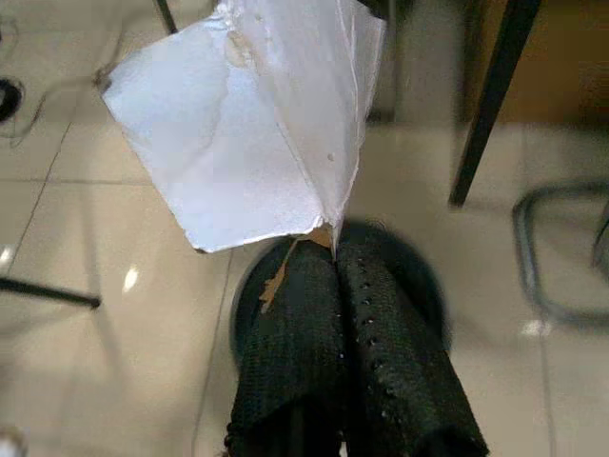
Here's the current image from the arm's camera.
Seen from the camera, which is farther off, the point at (512, 211) or the point at (212, 48)?
point at (512, 211)
Distance of the point at (155, 168) from the lens? (Unit: cm)
7.8
Distance between the point at (330, 150) and the point at (446, 33) please
(Unit: cm)
93.6
Out of the point at (335, 189) and the point at (225, 14), which is closer in?
point at (225, 14)
How far does the point at (335, 189) sit from the point at (225, 14)? (Unit: cm)
4.4
